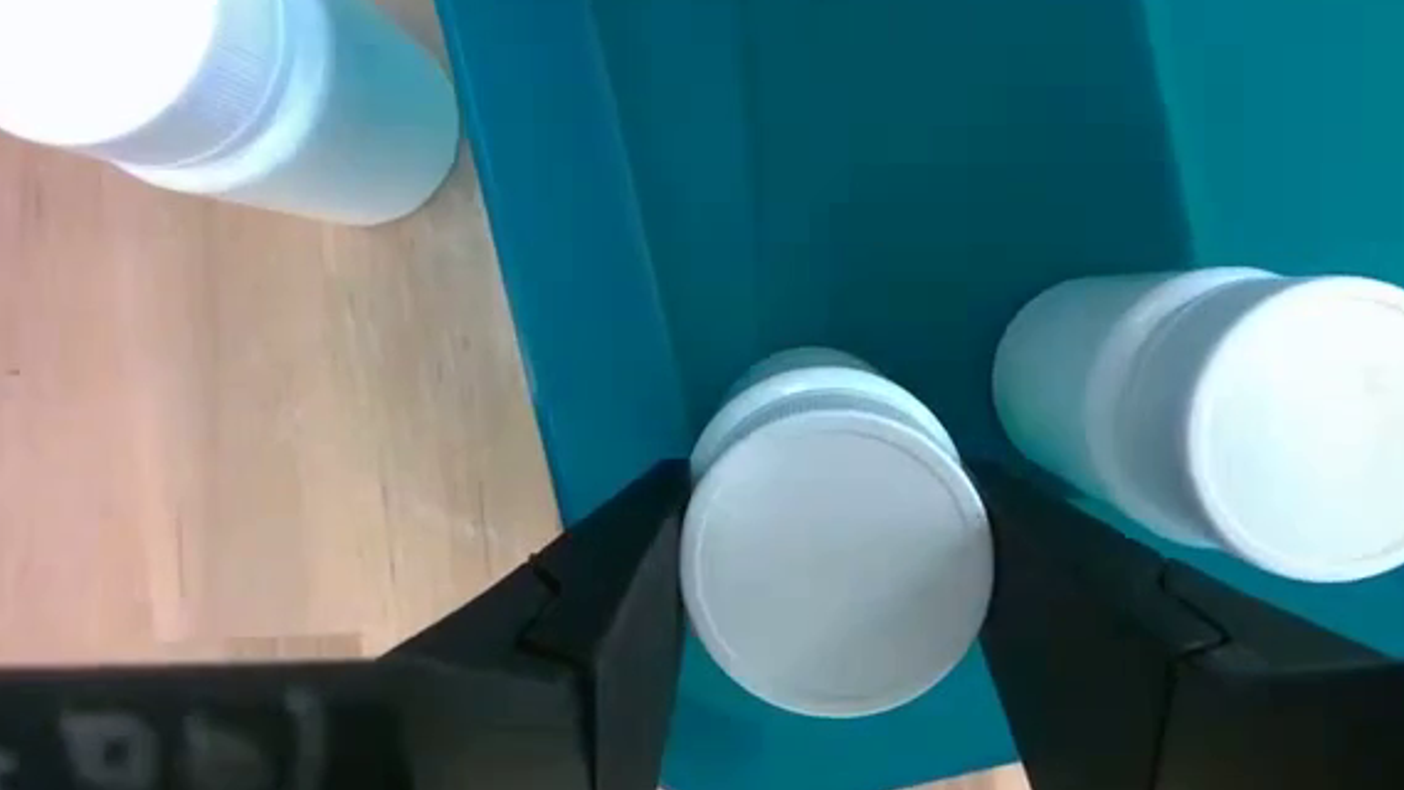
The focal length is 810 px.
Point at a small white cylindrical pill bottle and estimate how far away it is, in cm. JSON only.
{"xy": [840, 561], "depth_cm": 8.3}
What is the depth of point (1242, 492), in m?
0.089
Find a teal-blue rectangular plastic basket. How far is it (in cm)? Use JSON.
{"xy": [795, 149], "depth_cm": 16.0}
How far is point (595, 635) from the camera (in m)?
0.063
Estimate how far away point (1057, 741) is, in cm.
7.8
